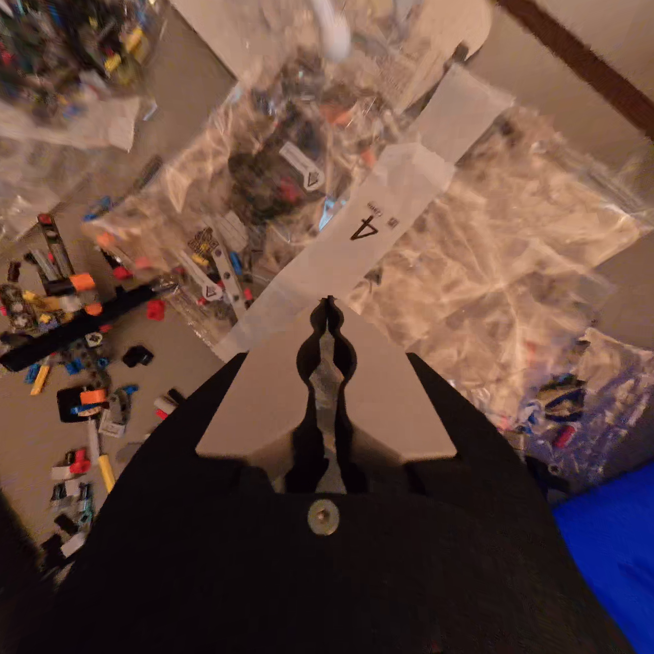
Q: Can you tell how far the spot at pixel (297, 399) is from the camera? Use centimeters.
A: 8 cm.
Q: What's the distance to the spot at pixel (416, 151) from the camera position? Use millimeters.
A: 172 mm.
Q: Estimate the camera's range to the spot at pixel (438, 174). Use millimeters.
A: 169 mm.
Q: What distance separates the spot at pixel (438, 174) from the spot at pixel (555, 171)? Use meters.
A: 0.09 m.
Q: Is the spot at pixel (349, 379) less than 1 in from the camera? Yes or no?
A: No.
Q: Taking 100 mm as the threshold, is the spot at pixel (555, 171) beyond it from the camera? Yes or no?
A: Yes.
